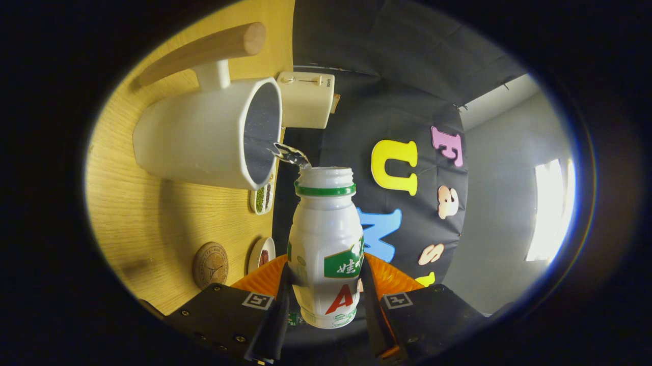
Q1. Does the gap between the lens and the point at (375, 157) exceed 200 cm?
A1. no

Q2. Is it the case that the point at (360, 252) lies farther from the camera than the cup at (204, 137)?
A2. yes

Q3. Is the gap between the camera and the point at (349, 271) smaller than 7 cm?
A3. no

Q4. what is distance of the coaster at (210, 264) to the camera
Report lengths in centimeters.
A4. 15.0 cm or so.

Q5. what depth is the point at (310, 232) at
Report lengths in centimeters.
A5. Around 9.9 cm.

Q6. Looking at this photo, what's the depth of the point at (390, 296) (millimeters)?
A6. 67 mm, roughly.

